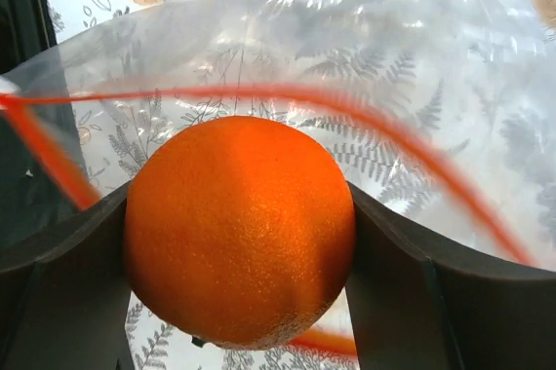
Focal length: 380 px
Looking at this photo, what's the depth of the orange in cm? Answer in JSON. -> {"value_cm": 9.6}
Quick check: the orange wider than 13 cm? Answer in JSON. -> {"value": false}
